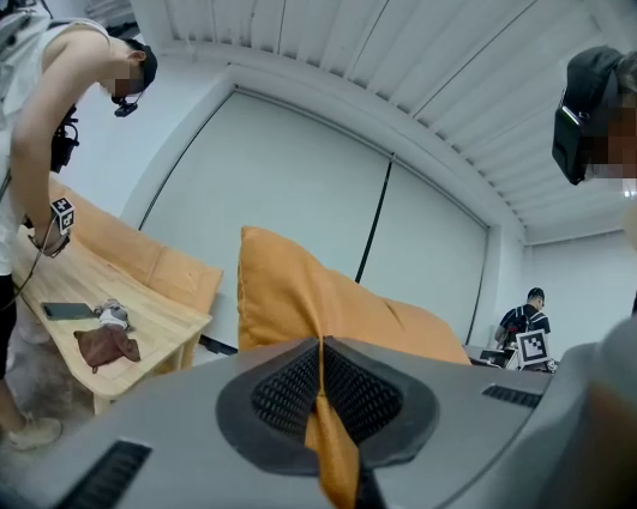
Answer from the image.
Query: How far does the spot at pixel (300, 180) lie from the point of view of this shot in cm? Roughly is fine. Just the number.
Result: 135
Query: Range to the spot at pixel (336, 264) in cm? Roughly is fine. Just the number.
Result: 136
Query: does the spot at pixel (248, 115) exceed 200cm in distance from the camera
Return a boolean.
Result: false
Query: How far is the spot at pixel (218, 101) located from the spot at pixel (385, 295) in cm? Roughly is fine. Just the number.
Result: 226
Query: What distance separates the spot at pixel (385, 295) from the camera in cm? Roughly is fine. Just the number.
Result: 143
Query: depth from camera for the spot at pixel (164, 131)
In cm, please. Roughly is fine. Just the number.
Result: 92
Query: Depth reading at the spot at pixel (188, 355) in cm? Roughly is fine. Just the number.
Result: 82
